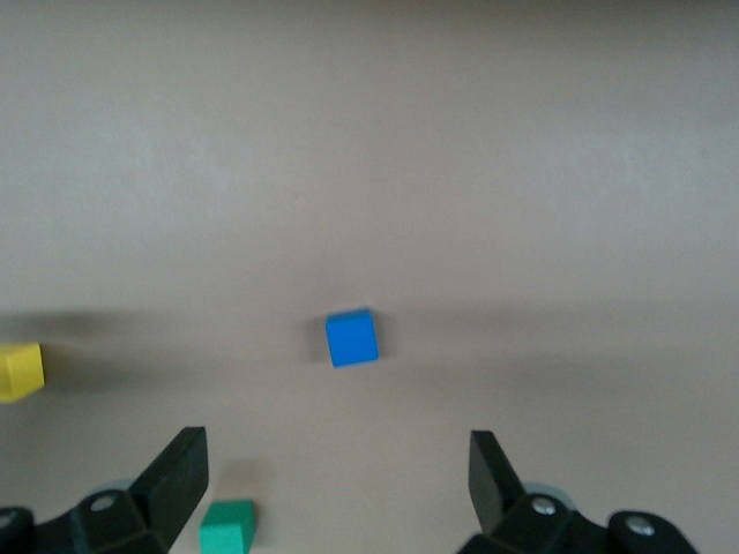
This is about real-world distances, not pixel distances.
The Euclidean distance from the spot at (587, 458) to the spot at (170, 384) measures 52 cm.
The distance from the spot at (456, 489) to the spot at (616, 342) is 27 cm.
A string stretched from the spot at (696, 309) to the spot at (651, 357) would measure 8 cm.
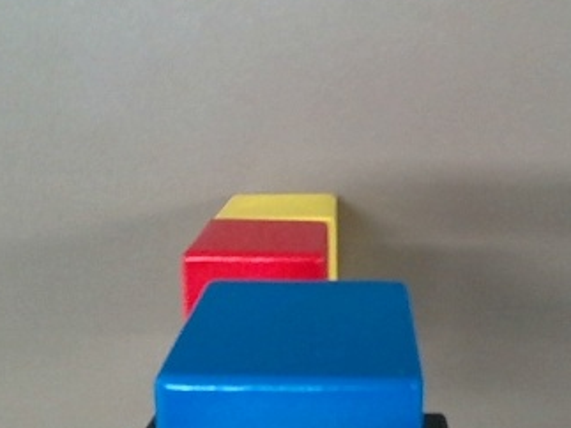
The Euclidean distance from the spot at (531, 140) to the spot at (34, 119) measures 23 cm.
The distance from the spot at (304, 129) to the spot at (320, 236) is 8 cm.
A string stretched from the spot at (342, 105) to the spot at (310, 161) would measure 3 cm.
